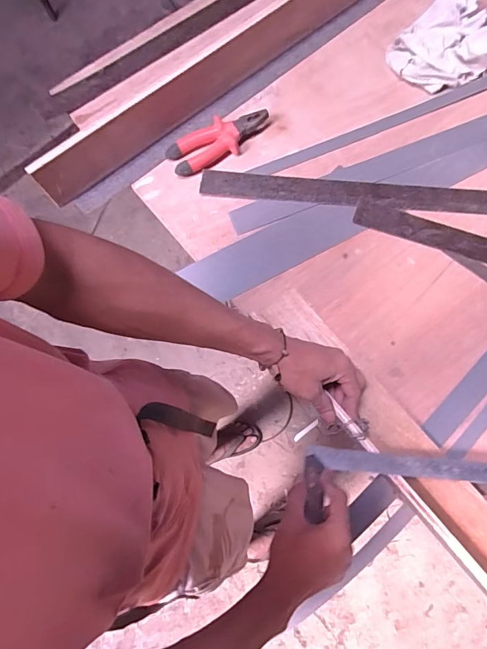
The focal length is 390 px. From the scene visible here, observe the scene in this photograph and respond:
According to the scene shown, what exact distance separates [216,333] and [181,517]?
27.3 cm

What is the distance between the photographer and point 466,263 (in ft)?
1.953

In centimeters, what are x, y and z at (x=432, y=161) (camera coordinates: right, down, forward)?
(31.8, -26.9, 65.5)

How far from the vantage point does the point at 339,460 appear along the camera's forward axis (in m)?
0.485

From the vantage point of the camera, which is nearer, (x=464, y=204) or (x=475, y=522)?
(x=475, y=522)

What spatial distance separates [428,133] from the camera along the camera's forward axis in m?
0.680

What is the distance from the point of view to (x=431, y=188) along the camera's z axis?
2.105 ft

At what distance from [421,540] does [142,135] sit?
4.467 feet

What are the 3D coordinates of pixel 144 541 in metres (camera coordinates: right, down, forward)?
(-0.102, 0.228, 0.406)

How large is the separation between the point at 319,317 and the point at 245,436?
84.0 cm

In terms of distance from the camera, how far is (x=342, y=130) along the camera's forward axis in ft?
2.272

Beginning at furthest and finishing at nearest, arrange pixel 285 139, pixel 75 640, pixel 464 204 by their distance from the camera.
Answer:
pixel 285 139, pixel 464 204, pixel 75 640

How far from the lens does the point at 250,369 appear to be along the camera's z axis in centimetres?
143.1

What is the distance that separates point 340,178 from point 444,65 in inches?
11.11

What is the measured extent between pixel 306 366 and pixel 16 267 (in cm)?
29.6

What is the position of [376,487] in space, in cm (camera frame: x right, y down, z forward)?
(18.8, 22.8, 51.5)

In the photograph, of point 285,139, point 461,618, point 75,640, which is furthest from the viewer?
point 461,618

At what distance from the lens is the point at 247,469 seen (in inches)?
52.06

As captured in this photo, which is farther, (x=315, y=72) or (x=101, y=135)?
(x=315, y=72)

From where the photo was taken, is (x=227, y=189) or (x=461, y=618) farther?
(x=461, y=618)

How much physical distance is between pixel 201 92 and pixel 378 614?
4.809 feet

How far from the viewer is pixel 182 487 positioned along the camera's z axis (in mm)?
534

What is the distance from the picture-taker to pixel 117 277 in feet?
1.215
